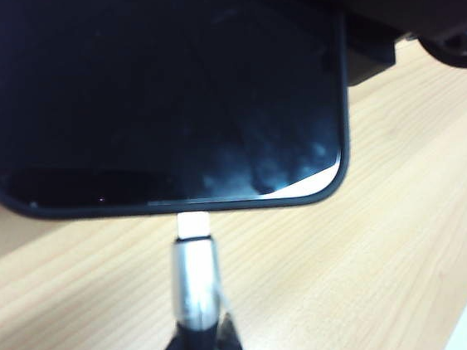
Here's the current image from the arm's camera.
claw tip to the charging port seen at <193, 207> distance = 3.4 cm.
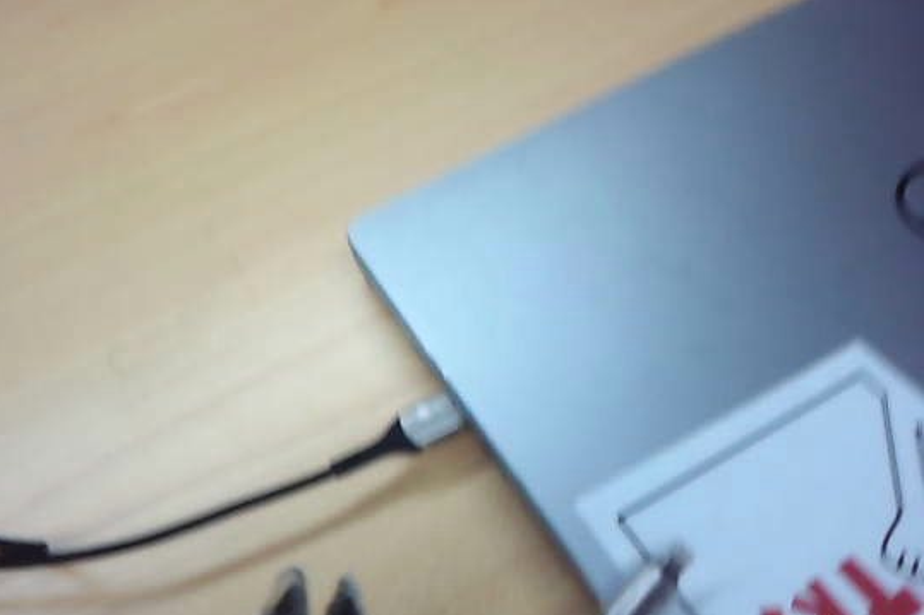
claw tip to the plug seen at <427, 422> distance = 13.5 cm.
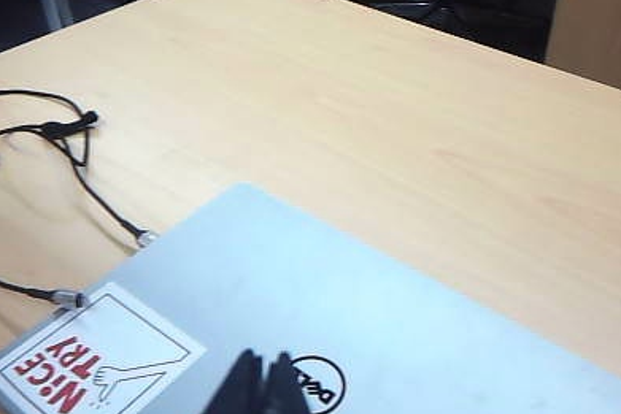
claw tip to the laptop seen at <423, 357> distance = 35.9 cm.
